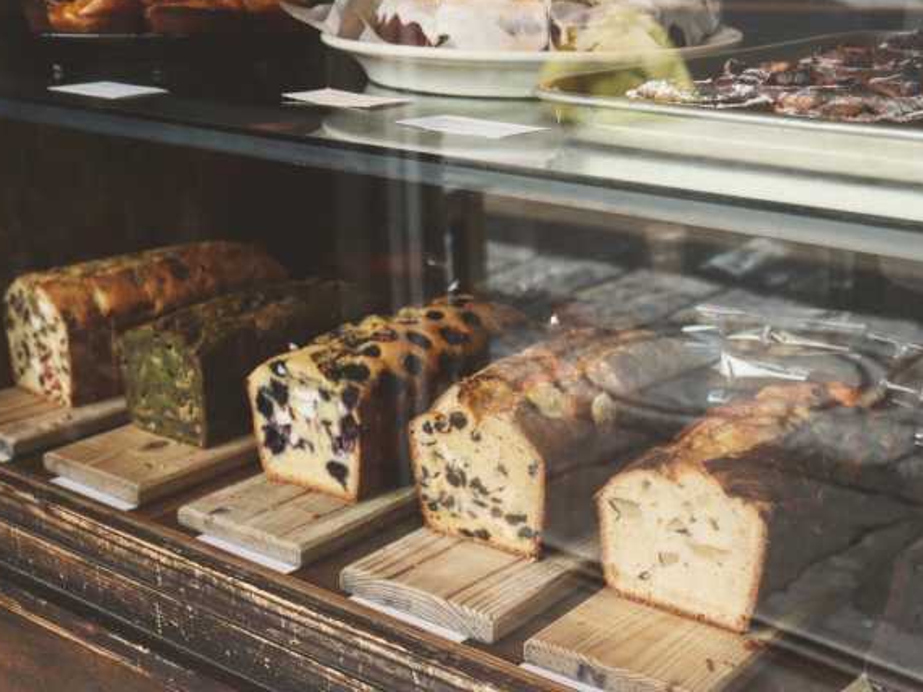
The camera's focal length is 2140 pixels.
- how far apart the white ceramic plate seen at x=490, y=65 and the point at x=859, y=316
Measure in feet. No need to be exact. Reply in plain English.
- Straight line: 1 foot.
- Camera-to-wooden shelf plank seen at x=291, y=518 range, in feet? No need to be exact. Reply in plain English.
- Its depth is about 5 feet.
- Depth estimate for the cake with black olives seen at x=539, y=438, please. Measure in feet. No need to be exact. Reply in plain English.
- Roughly 5 feet from the viewpoint.
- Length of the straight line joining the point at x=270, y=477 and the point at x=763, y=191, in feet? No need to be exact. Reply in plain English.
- approx 2 feet
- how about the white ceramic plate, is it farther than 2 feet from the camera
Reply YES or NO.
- YES
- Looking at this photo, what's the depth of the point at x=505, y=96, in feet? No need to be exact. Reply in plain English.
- About 5 feet from the camera.
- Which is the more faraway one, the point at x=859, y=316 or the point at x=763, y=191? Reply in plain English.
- The point at x=859, y=316, by depth.
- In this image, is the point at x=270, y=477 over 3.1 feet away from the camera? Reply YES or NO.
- YES
